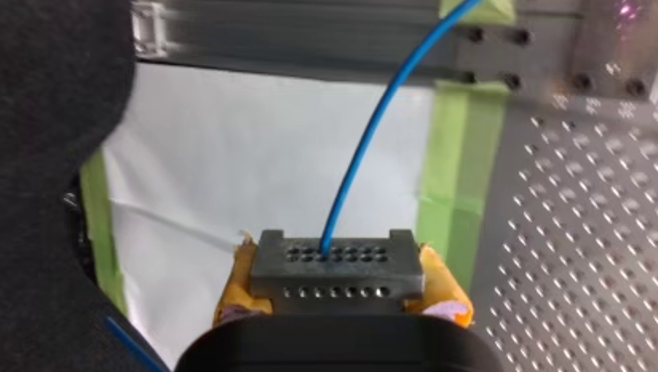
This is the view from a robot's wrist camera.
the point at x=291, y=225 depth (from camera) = 46 cm
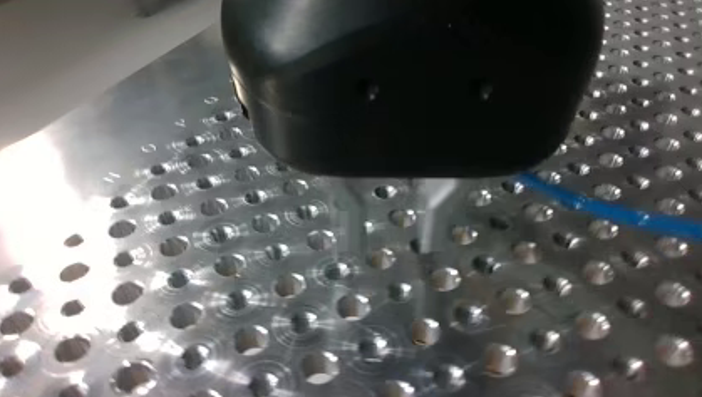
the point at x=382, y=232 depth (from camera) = 16 cm
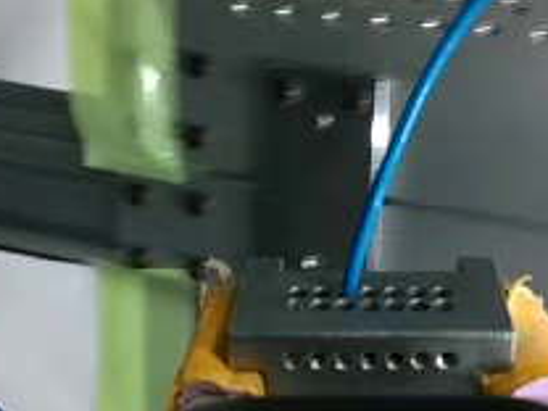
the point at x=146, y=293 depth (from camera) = 37 cm
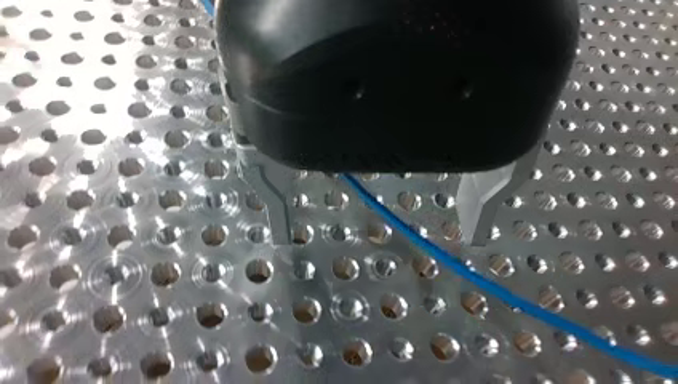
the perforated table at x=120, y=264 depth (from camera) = 15 cm
